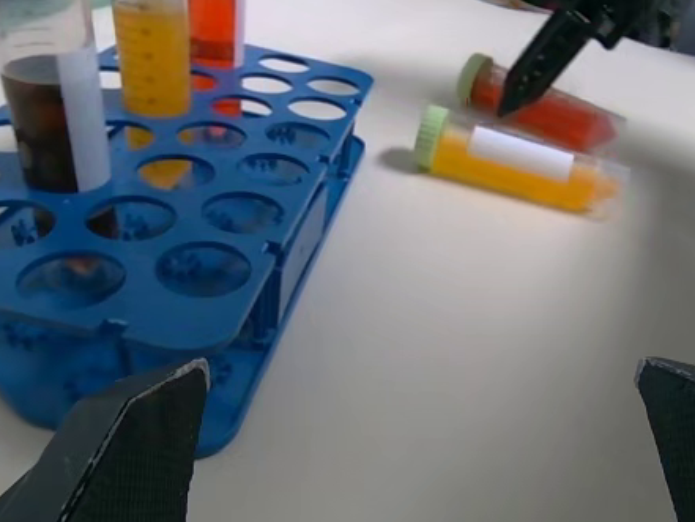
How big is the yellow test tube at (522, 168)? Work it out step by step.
Real span: about 11.1 cm
Edge pixels: (418, 134), (608, 196)
Span in the image = sqrt((608 - 418)^2 + (196 - 134)^2) = 200 px
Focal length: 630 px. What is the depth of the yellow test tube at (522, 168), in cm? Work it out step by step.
Depth = focal length * real span / span in the image = 630 * 11.1 / 200 = 35.0 cm
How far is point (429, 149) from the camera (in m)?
0.346
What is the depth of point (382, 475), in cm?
18.9
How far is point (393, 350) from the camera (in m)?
0.234
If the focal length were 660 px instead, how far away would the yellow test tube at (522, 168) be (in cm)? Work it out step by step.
Depth = focal length * real span / span in the image = 660 * 11.1 / 200 = 36.6 cm
